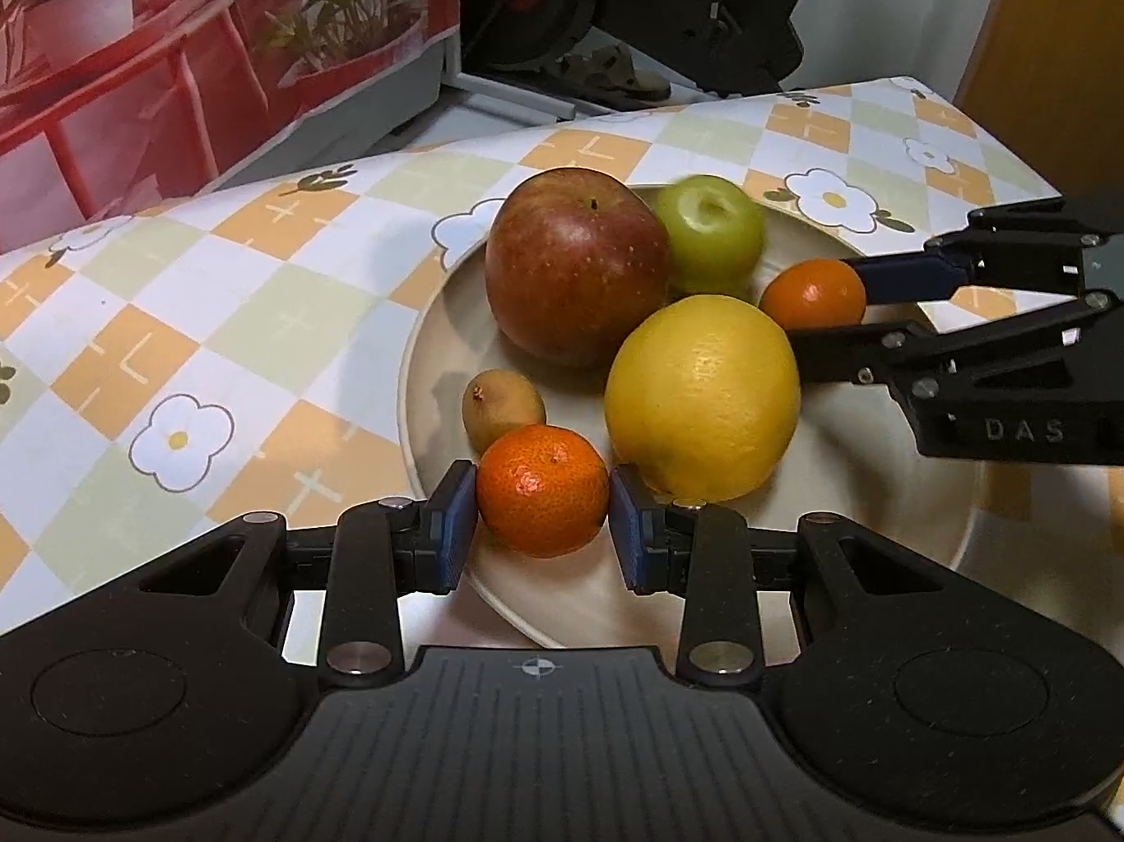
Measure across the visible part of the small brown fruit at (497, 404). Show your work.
Actual span ≈ 2.3 cm
Opposite edges: (463, 422), (534, 387)
Span in the image = sqrt((534 - 463)^2 + (422 - 387)^2) = 79 px
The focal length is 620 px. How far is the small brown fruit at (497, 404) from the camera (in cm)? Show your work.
Depth = focal length * actual span / span in the image = 620 * 2.3 / 79 = 18.1 cm
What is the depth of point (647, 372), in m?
0.156
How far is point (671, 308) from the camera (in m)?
0.168
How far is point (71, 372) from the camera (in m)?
0.209
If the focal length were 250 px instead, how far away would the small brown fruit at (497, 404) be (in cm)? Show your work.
Depth = focal length * actual span / span in the image = 250 * 2.3 / 79 = 7.3 cm
